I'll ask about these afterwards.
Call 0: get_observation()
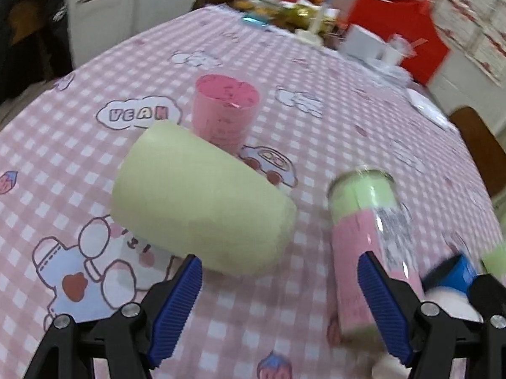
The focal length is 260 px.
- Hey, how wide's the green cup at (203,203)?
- Somewhere near 7.1 centimeters.
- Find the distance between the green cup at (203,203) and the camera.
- Somewhere near 13.5 centimeters.
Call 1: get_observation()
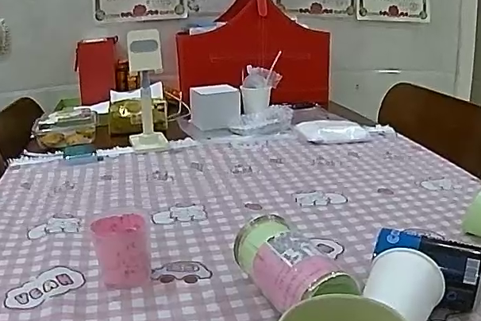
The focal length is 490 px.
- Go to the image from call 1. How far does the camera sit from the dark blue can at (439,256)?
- I'd estimate 44.6 centimeters.
